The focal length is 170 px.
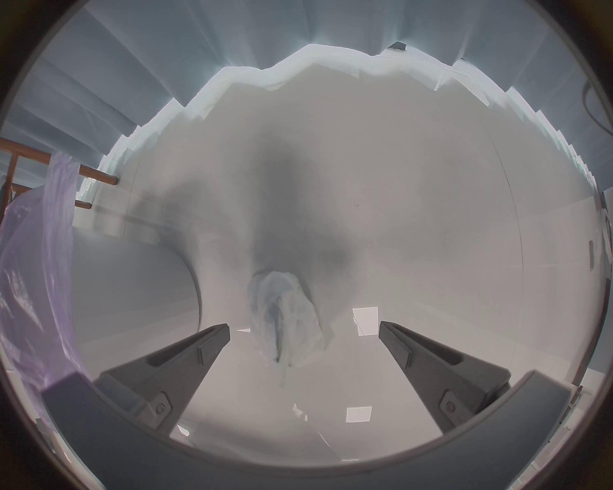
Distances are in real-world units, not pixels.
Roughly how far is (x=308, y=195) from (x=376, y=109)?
0.186m

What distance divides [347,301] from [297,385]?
0.135 metres

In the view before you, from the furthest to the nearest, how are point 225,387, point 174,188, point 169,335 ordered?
point 174,188 > point 225,387 > point 169,335

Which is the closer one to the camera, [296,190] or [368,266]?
[368,266]

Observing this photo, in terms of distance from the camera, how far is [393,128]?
19.5cm

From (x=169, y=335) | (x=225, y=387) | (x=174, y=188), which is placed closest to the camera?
(x=169, y=335)

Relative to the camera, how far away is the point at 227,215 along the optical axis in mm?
220

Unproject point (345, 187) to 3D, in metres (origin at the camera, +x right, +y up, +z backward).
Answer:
(0.049, 0.073, -0.198)

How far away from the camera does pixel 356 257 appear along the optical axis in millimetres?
187

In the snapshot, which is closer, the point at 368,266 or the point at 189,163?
the point at 368,266

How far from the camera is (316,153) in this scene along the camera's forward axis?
0.209 meters

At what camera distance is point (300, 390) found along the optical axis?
17.7cm

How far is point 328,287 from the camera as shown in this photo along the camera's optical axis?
0.188m

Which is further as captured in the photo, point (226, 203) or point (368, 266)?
point (226, 203)

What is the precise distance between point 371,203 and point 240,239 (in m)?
0.174

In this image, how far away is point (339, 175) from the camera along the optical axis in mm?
201

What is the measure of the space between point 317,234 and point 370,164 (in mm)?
118

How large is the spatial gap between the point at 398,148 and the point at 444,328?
248 mm

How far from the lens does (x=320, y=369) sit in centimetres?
17.7

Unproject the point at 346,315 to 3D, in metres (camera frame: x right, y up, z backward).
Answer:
(0.048, -0.082, -0.181)

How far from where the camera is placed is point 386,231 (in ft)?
0.604

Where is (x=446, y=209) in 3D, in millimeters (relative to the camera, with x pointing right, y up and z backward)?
(185, 48, -173)

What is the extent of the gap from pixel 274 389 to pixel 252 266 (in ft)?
0.580
